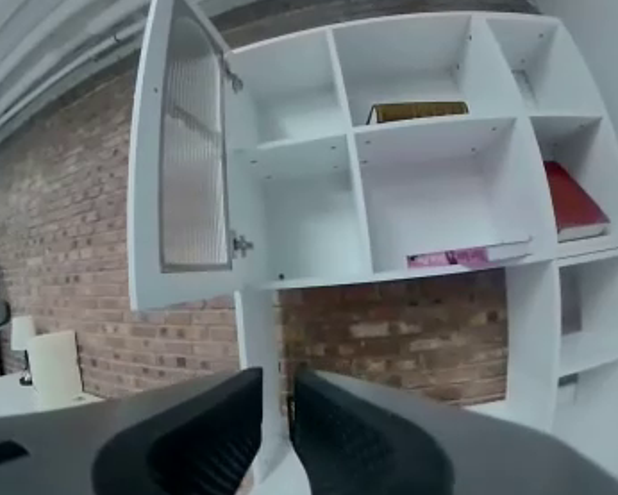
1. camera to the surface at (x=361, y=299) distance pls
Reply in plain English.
Looking through the camera, the surface at (x=361, y=299) is about 839 millimeters away.
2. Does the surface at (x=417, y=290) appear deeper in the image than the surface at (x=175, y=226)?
yes
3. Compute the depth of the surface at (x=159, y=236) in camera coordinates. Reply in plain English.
The scene depth at the surface at (x=159, y=236) is 342 millimeters.
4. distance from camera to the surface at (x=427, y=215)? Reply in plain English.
In camera coordinates, the surface at (x=427, y=215) has a depth of 755 millimeters.
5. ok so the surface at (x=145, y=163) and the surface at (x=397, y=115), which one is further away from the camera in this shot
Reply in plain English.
In this photo, of the surface at (x=145, y=163) and the surface at (x=397, y=115), the more distant one is the surface at (x=397, y=115).
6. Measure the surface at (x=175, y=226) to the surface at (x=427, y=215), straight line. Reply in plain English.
Straight-line distance, the surface at (x=175, y=226) to the surface at (x=427, y=215): 665 millimeters.
